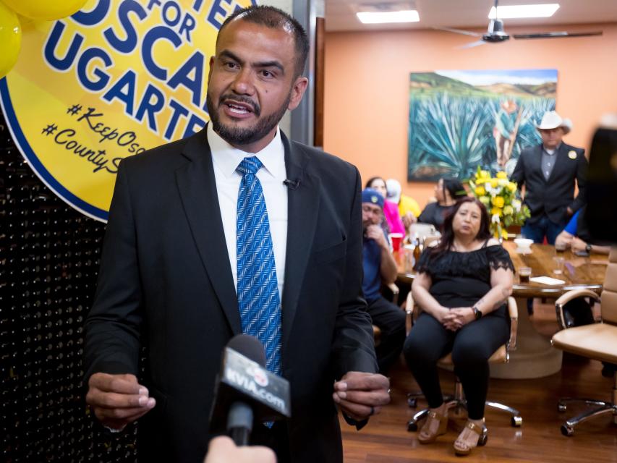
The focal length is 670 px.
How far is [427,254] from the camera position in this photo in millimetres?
4173

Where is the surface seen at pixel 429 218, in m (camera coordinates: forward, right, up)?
(6.39, 1.16, 0.12)

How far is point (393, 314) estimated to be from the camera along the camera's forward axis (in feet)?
14.7

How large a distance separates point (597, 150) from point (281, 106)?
110cm

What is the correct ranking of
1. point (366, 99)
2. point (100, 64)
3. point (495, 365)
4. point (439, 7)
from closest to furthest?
point (100, 64), point (495, 365), point (439, 7), point (366, 99)

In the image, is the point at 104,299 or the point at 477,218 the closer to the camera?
the point at 104,299

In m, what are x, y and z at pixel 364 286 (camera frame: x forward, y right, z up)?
(4.32, 0.36, -0.35)

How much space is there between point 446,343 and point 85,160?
8.64 ft

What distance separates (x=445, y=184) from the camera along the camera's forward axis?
6.02 metres

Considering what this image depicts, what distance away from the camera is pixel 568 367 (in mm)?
5058

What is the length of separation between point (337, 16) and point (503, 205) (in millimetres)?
4622

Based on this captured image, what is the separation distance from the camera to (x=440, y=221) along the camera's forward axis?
621cm

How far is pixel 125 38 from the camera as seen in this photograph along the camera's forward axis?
6.06ft

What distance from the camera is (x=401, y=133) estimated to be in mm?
9461

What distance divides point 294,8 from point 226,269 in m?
1.17

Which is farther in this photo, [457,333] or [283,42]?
[457,333]

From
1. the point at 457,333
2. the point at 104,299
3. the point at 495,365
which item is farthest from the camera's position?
the point at 495,365

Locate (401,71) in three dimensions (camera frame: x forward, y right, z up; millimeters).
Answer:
(9398, 1315, 2259)

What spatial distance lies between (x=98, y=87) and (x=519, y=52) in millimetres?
8228

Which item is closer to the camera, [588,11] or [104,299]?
[104,299]

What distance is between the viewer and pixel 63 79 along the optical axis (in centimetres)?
174

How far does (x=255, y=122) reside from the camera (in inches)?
57.1

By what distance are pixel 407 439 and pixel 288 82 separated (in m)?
2.78
